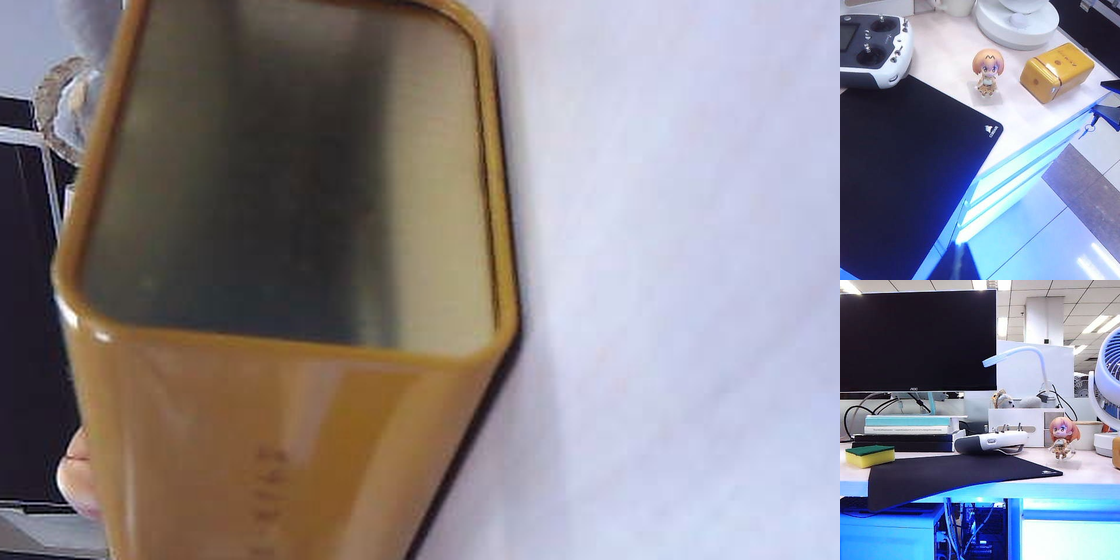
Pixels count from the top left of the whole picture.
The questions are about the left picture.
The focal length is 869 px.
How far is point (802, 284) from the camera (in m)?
0.062
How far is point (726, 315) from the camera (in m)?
0.072
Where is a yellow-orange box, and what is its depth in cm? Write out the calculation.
Location: (288, 288)
Edge pixels: (62, 316), (516, 269)
Size in the image = sqrt((516 - 62)**2 + (316 - 269)**2) = 456 px
Physical size ~ 6.0 cm
Depth = focal length * physical size / size in the image = 869 * 6.0 / 456 = 11.4 cm
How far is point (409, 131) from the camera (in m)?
0.142
